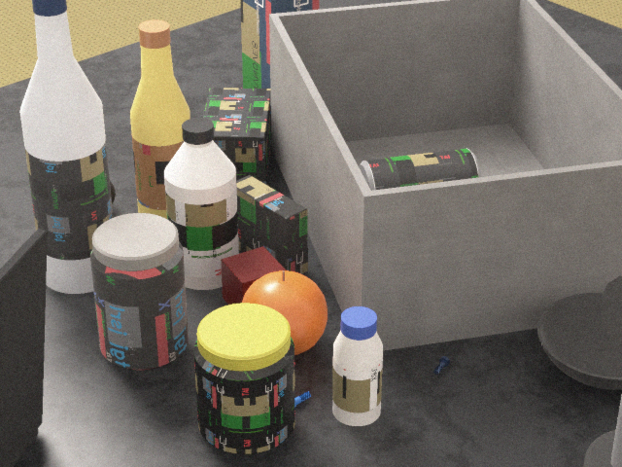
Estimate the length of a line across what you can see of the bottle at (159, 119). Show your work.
True size ~ 5.8 cm
Edges: (130, 119), (189, 119)
Size in pixels = 189 - 130 = 59 px
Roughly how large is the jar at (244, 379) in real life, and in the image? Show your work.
True size ~ 12.4 cm
Edges: (243, 303), (246, 453)
Size in pixels = sqrt((246 - 243)**2 + (453 - 303)**2) = 150 px
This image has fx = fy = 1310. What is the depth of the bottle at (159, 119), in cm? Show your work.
Distance from the camera = focal length * true size / size in pixels = 1310 * 5.8 / 59 = 128.8 cm
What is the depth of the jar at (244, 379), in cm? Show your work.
Distance from the camera = focal length * true size / size in pixels = 1310 * 12.4 / 150 = 108.3 cm
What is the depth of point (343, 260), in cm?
123.6
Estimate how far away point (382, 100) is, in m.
1.534
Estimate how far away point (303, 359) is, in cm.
121.0
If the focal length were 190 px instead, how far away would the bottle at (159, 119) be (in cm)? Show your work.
Distance from the camera = focal length * true size / size in pixels = 190 * 5.8 / 59 = 18.7 cm
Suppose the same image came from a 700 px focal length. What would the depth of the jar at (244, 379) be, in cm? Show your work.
Distance from the camera = focal length * true size / size in pixels = 700 * 12.4 / 150 = 57.9 cm
